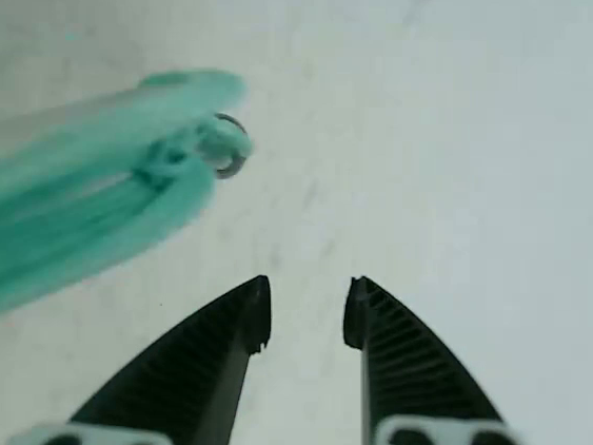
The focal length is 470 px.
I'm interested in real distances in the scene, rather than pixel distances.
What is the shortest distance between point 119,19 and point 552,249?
0.997ft

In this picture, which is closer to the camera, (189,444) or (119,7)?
(189,444)

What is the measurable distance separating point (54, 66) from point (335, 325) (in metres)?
0.203

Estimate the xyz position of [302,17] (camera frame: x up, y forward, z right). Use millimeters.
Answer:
(112, 260, 3)

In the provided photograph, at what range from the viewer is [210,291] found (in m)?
0.261

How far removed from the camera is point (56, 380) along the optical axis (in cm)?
24.0

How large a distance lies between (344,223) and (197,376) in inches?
7.69

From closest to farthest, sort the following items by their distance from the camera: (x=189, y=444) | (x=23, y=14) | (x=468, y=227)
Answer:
(x=189, y=444)
(x=23, y=14)
(x=468, y=227)

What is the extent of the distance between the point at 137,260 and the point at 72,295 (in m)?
0.036

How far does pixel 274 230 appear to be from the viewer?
270mm

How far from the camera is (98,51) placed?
233mm

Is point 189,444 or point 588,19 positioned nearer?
point 189,444

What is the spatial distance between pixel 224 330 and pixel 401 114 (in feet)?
0.689

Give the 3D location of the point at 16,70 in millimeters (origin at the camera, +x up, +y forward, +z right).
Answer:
(72, 224, -132)

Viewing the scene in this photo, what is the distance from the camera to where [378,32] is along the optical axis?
27.3cm

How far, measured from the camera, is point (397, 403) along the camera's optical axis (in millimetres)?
91

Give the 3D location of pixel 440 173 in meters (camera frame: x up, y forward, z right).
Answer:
(0.030, 0.296, 0.089)

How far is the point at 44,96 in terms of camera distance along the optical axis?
8.98 inches

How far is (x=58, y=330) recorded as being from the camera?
23.9 centimetres

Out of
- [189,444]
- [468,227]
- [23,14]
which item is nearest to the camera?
[189,444]

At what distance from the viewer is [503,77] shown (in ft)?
0.983

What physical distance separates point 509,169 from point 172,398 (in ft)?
0.923

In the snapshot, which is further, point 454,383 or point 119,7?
point 119,7
